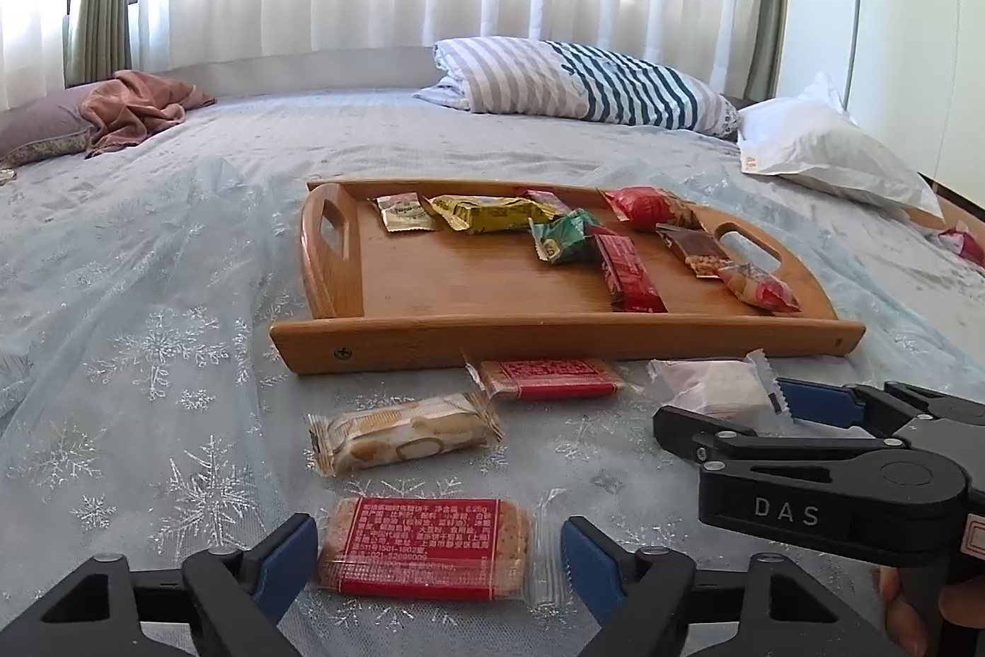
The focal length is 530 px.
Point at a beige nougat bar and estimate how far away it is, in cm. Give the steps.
Position in the image: (401, 431)
Edges: (312, 448), (497, 419)
Apparent span = sqrt((497 - 312)**2 + (448 - 419)**2) = 187 px
Real span ~ 7.0 cm
Depth = focal length * real span / apparent span = 530 * 7.0 / 187 = 19.8 cm
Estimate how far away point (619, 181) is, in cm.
52.1
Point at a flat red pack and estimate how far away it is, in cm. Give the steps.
Position in the image: (547, 379)
Edges: (475, 379), (621, 379)
Apparent span = 621 - 475 = 146 px
Real span ~ 6.7 cm
Depth = focal length * real span / apparent span = 530 * 6.7 / 146 = 24.3 cm
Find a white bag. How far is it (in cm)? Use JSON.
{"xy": [830, 146], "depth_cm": 80.6}
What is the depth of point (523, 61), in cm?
112.1
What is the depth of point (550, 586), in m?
0.153
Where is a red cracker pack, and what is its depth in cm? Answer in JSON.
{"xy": [424, 549], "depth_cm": 15.5}
